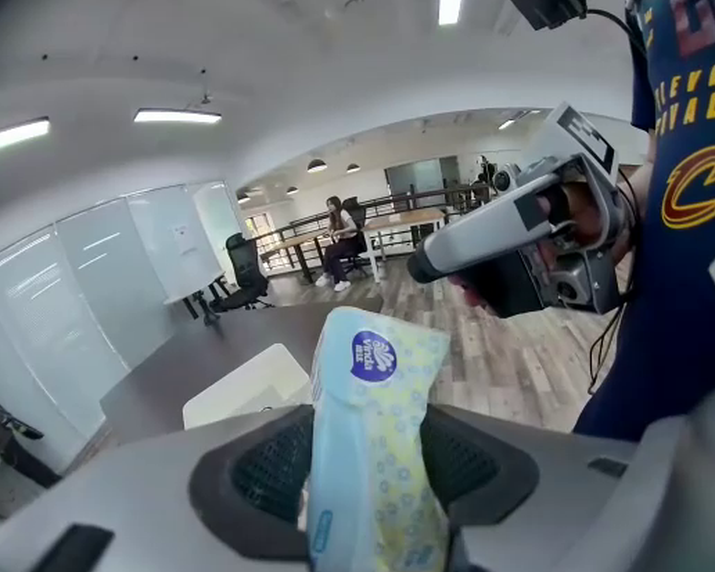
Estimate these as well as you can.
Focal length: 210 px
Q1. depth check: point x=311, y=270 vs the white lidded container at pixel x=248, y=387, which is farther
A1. point x=311, y=270

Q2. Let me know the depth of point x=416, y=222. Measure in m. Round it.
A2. 2.22m

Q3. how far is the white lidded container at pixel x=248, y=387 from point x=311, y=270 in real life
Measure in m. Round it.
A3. 3.61m

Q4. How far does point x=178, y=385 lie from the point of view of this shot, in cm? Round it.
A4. 53cm

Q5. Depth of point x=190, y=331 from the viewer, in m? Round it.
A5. 0.96m

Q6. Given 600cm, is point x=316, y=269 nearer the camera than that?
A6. yes

